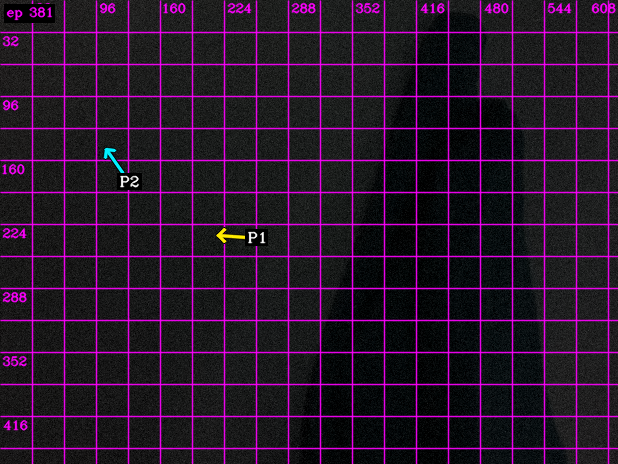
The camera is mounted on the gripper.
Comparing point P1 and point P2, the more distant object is point P1.
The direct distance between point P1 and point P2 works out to 3.7cm.
